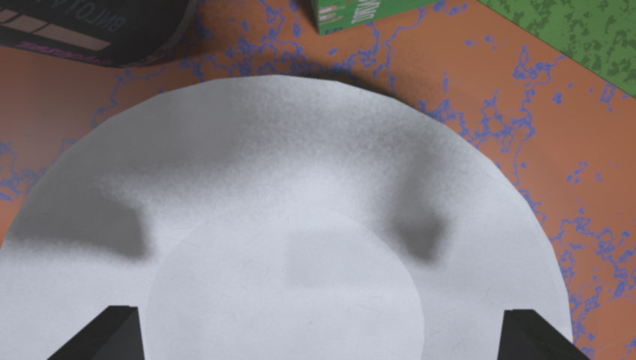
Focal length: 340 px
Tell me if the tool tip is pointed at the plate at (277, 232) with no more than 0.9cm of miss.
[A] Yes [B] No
[B]

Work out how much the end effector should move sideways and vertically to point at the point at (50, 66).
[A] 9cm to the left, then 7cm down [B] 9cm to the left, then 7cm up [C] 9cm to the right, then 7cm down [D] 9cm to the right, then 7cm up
[B]

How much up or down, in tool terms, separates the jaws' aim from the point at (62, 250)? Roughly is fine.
1cm up

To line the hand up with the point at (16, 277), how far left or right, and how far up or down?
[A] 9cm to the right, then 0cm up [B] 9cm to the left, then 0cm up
[B]

